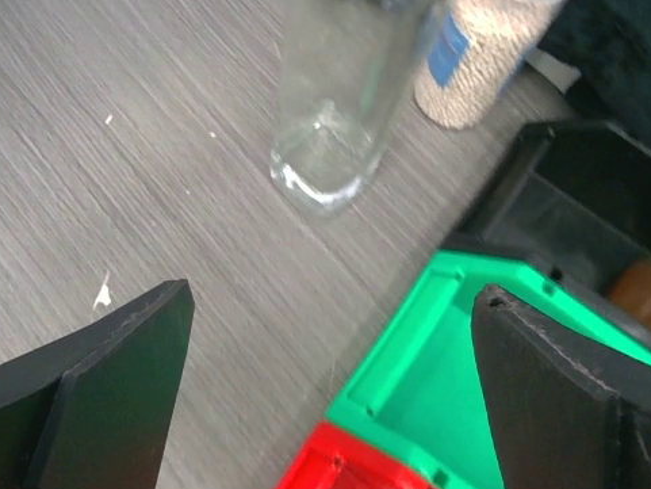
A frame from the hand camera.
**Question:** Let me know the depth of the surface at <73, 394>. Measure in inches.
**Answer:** About 3.4 inches from the camera.

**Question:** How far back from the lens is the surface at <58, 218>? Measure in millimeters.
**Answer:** That's 365 millimeters.

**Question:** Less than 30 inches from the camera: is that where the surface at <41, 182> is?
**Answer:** Yes

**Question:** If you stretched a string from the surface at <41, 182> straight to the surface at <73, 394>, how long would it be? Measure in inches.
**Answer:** ~12.8 inches

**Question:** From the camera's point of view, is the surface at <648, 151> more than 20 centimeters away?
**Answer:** Yes

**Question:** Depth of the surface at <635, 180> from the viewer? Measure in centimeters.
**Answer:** Close to 36.7 centimeters.

